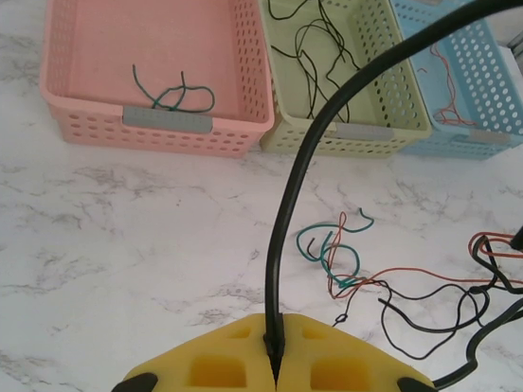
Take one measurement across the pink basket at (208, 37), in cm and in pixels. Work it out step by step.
Real size ≈ 21.3 cm
Edge pixels: (41, 76), (269, 76)
Size in the image = 269 - 41 = 228 px
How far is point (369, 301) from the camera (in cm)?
43.8
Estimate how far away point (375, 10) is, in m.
0.552
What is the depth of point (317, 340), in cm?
7.7
